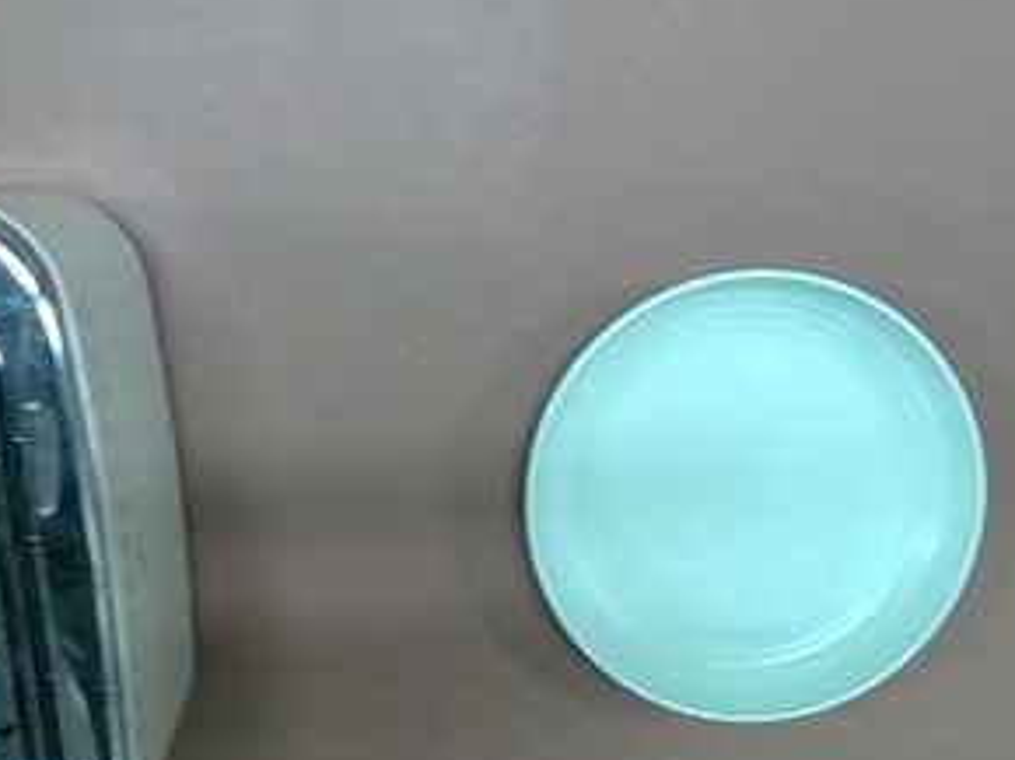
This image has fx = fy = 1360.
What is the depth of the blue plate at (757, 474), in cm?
59.0
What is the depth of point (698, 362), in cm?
59.3
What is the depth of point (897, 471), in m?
0.596
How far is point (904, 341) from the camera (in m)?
0.581
